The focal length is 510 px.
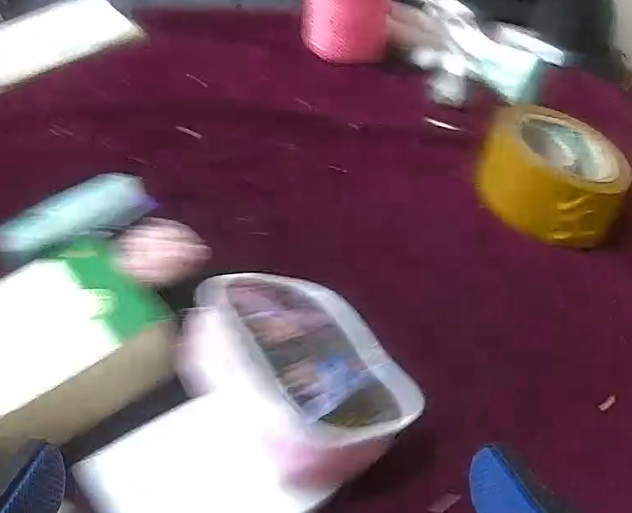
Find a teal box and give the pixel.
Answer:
(69, 215)

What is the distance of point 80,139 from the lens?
0.386 m

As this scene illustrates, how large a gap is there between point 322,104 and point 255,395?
12.29 inches

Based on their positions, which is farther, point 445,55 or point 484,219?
point 445,55

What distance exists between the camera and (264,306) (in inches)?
8.63

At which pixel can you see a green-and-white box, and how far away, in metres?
(44, 340), 0.196 metres

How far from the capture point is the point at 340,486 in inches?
7.70

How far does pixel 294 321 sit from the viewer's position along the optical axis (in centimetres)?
21.8

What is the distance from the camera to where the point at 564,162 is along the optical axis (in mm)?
346

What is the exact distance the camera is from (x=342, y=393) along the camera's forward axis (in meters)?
0.193

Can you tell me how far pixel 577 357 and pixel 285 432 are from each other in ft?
0.601

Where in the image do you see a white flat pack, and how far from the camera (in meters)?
(193, 497), 0.181 meters

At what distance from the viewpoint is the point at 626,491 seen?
0.205m

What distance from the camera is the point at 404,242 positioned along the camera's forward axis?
320mm

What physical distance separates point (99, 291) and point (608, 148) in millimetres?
366

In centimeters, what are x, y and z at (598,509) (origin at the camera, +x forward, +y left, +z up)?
(19.9, -14.2, -11.9)

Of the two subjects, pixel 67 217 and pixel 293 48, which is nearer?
pixel 67 217

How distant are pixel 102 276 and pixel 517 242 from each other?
260 mm

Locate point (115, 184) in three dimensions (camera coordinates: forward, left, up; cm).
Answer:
(26.5, 11.0, 4.1)

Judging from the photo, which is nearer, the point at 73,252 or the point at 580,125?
the point at 73,252
